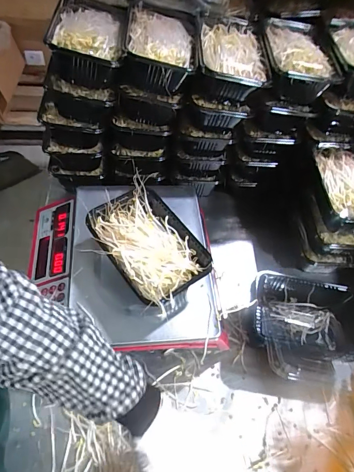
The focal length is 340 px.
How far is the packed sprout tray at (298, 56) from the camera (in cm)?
62.4
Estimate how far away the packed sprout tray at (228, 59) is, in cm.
60.8
